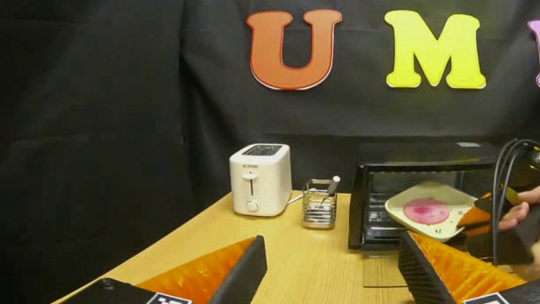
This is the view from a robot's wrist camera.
- Depth of the spot at pixel (303,88) from the viewer? A rough figure will do. Use a full sentence.
- From where the picture was taken, the spot at pixel (303,88) is about 0.82 m away.
- Which is closer: the spot at pixel (395,265), the spot at pixel (129,216)? Use a full sentence.
- Weighing the spot at pixel (395,265) against the spot at pixel (129,216) for camera distance, the nearer is the spot at pixel (395,265).
- Give me the depth of the spot at pixel (246,132). A rough figure will do. Use a full sentence.
- From the lens, the spot at pixel (246,132) is about 0.88 m away.
- Is the distance from the camera to the spot at pixel (503,293) smaller than the distance from the camera to the spot at pixel (110,28)? Reply YES or NO.
- YES.
- distance camera the spot at pixel (323,6)
A rough figure will do. Use a full sentence.
- As far as I can tell, the spot at pixel (323,6) is 0.77 m from the camera.
- Report the point-to-point distance between the spot at pixel (395,265) and the spot at pixel (303,88). A rough figure will do. Reply in plain English.
- Straight-line distance, the spot at pixel (395,265) to the spot at pixel (303,88): 0.61 m.
